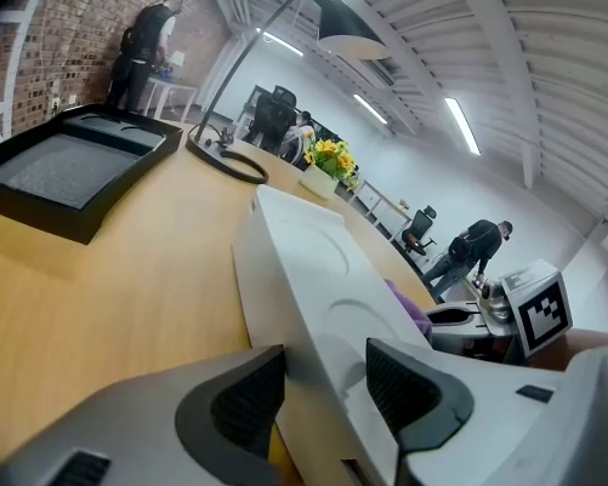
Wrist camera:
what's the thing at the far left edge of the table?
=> A black open tray with compartments
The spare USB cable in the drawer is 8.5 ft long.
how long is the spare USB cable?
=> The spare USB cable is 8.5 ft long.
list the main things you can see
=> Gripper jaws, white box, black tray, lamp, potted yellow flowers, table, office chairs, people, fiducial marker
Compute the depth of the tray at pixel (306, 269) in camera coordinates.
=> 0.14 metres
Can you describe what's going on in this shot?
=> A gripper's jaws are at a long white box on a wooden table in an office-like room with a brick wall. There's a black tray, a lamp and yellow flowers in a white pot on the table. A few people are in the background, and another gripper with a black and white marker is on the right.
